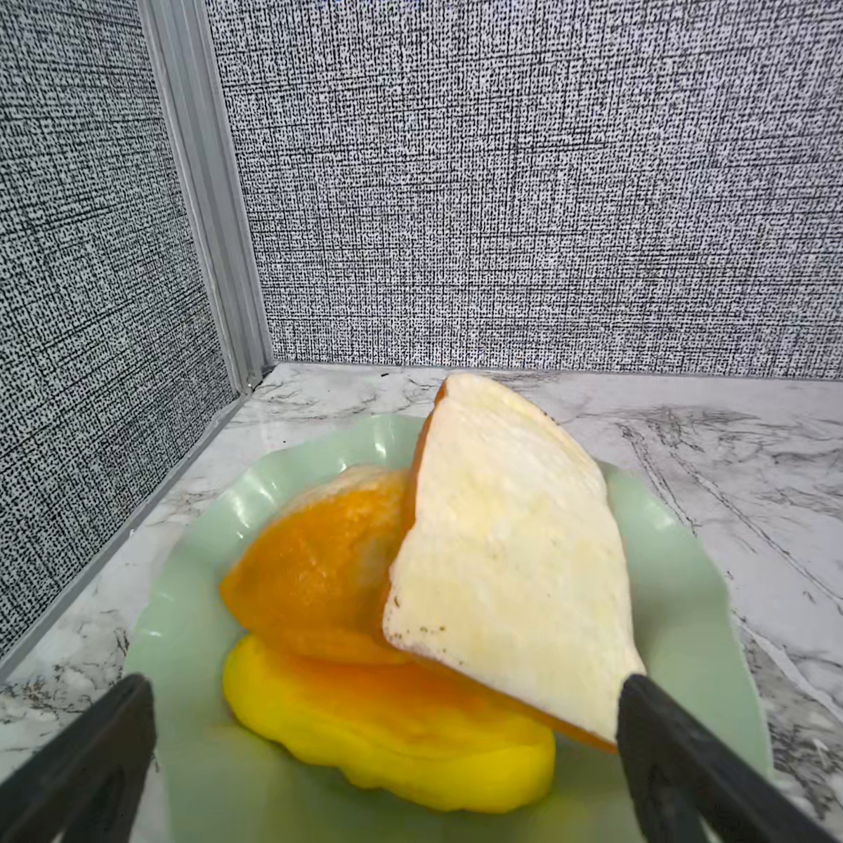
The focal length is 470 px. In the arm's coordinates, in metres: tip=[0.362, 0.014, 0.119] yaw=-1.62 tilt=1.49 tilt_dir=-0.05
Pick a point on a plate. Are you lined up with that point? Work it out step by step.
Plate: at (198, 533)
Spot straight below the gripper: below the image
Offset right in the image ~ -0.086 m
Offset up in the image ~ 0.110 m
Image right, in the arm's axes = (cos(yaw), sin(yaw)) = (cos(-1.62), sin(-1.62)) = (-0.049, -0.999)
Image up, in the arm's axes = (-sin(yaw), cos(yaw)) = (0.999, -0.049)
Move = offset right * image right + offset up * image up = -0.086 * (-0.049, -0.999) + 0.110 * (0.999, -0.049) = (0.114, 0.081) m
Goal = tip + move = (0.362, 0.014) + (0.114, 0.081) = (0.476, 0.095) m
Distance to move = sqrt(0.114**2 + 0.081**2) = 0.140 m
Lined up (within 0.02 m)? 0.140 >= 0.02, so no
